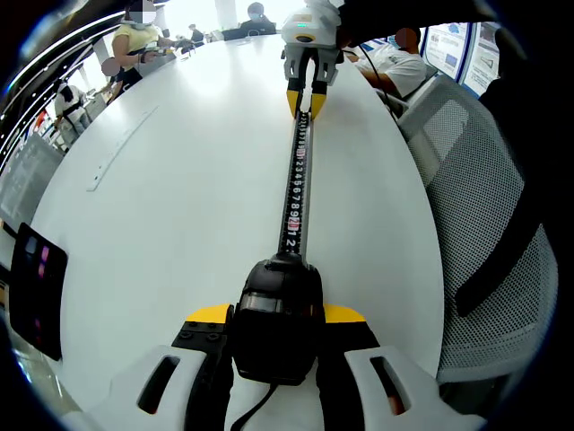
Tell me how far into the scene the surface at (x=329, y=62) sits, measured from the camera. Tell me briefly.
Estimated at 21.1 cm.
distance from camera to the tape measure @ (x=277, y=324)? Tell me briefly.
7.6 cm.
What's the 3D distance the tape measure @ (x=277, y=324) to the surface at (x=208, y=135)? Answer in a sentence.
I get 30.7 cm.
